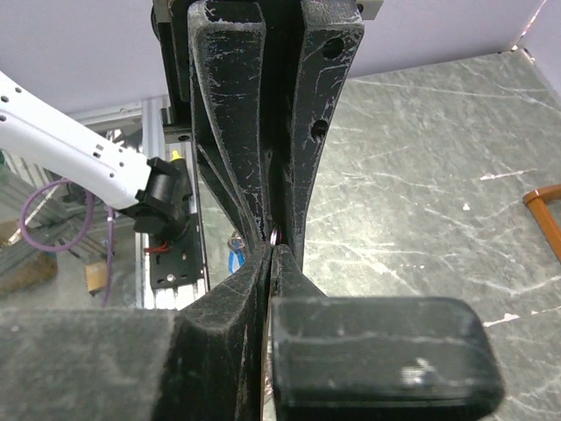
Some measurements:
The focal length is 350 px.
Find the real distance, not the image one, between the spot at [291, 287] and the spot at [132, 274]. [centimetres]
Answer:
51.4
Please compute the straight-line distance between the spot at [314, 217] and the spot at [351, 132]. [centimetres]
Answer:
19.2
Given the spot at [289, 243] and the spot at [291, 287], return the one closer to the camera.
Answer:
spot at [291, 287]
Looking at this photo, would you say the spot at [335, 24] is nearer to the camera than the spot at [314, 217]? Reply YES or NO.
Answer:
YES
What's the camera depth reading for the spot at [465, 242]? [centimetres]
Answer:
54.3
